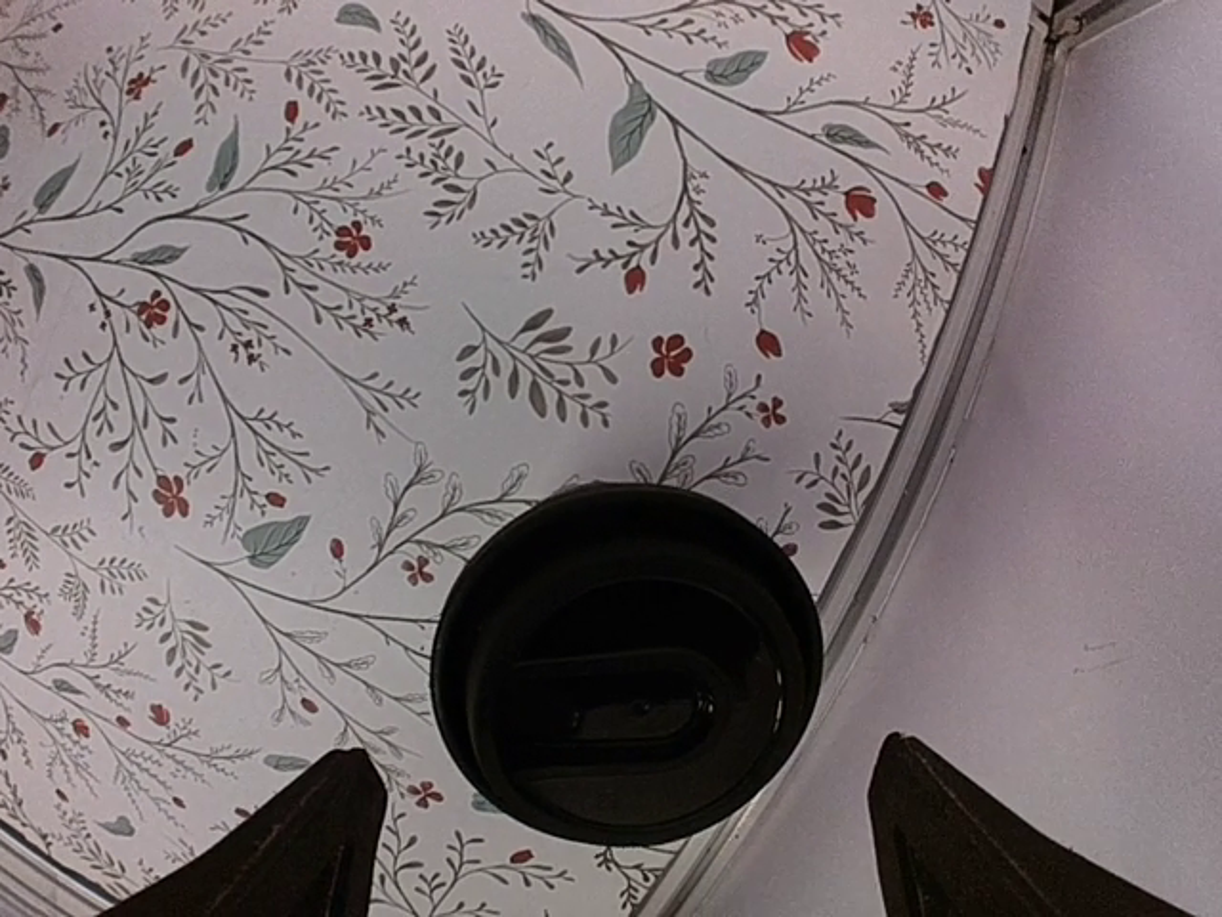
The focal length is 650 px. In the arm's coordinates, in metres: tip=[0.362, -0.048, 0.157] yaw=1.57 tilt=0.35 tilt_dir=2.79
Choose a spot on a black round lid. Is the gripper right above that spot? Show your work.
Black round lid: at (631, 640)
Spot straight below the gripper: (602, 701)
Error right in the picture ≈ 0.006 m
Error up in the picture ≈ 0.013 m
Picture right, in the arm's axes = (cos(yaw), sin(yaw)) = (cos(1.57), sin(1.57)) = (0.001, 1.000)
Picture up, in the arm's axes = (-sin(yaw), cos(yaw)) = (-1.000, 0.001)
Move = error right × picture right + error up × picture up = 0.006 × (0.001, 1.000) + 0.013 × (-1.000, 0.001) = (-0.013, 0.006) m
New position = tip + move = (0.362, -0.048) + (-0.013, 0.006) = (0.349, -0.042) m
Distance to move = √((-0.013)² + 0.006²) = 0.014 m
Lined up (within 0.02 m)? 0.014 < 0.02, so yes
